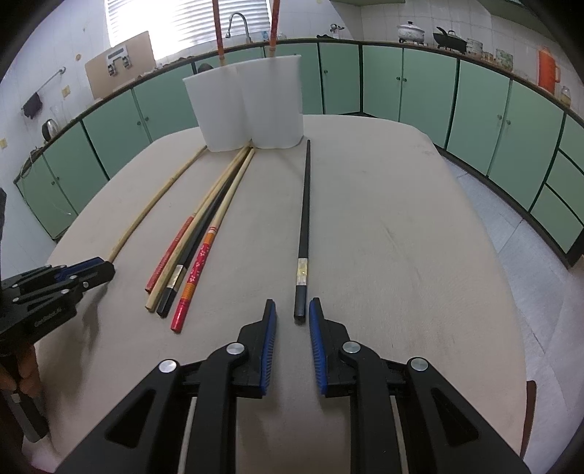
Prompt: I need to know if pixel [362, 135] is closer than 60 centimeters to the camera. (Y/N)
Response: Y

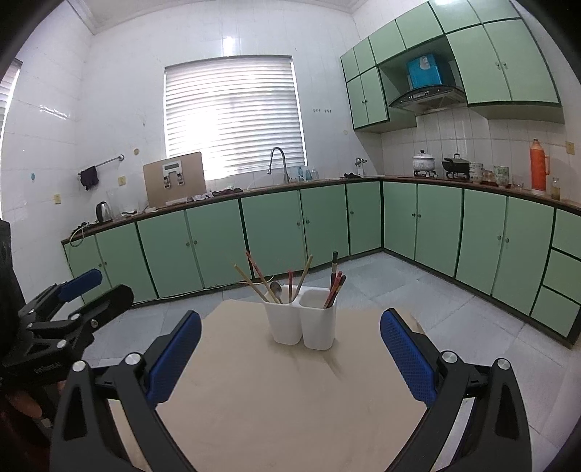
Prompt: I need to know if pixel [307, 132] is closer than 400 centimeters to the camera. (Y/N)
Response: Y

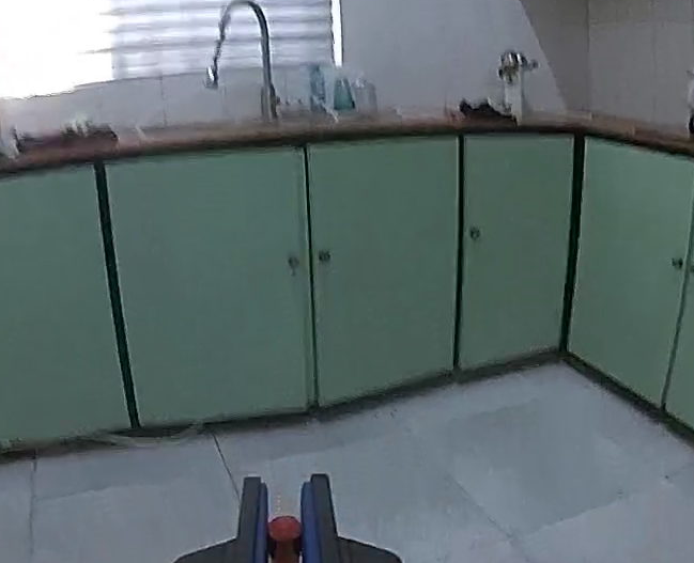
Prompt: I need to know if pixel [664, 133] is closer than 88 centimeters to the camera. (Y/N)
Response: N

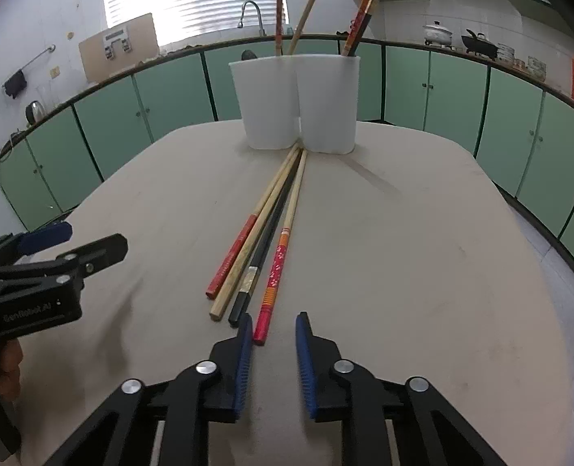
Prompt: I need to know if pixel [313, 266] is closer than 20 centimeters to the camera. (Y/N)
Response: Y

